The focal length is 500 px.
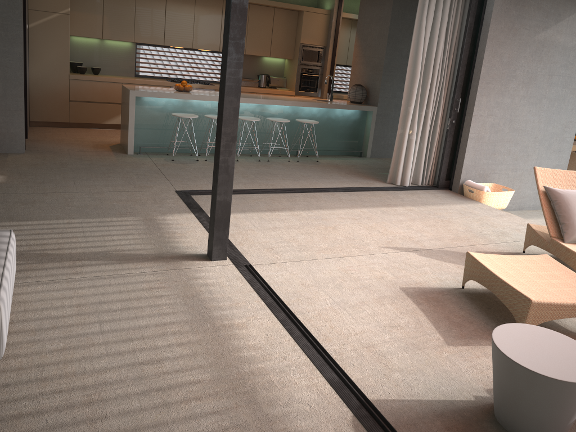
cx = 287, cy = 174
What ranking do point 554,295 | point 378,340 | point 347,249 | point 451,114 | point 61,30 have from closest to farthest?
1. point 378,340
2. point 554,295
3. point 347,249
4. point 451,114
5. point 61,30

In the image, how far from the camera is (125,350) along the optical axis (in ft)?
8.47

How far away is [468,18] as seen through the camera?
6492 mm

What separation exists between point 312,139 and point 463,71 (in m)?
2.72

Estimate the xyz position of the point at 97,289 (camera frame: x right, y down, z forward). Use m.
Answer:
(-1.22, 0.74, 3.16)

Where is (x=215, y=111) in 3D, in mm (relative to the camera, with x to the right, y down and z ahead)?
(-1098, -960, 7549)

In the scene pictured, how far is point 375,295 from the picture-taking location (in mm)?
3552

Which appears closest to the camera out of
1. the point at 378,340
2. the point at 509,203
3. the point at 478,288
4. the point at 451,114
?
the point at 378,340

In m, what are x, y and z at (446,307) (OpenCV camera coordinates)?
(1.11, 0.94, 3.48)

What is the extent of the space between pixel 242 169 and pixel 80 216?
2783 millimetres

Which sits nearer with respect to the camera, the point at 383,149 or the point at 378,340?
the point at 378,340

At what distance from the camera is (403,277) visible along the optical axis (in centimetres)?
391

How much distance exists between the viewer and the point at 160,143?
7314mm

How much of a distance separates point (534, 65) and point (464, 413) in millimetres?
5843

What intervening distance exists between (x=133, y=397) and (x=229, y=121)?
1930 millimetres

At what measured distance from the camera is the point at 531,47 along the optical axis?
22.3ft

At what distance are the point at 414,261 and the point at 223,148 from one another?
76.2 inches

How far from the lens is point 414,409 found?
7.87ft

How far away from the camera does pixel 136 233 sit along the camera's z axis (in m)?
4.16

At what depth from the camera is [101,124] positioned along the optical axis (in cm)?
874

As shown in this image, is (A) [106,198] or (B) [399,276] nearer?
(B) [399,276]

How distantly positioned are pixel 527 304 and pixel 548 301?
0.14m

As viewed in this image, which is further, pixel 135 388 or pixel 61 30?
pixel 61 30
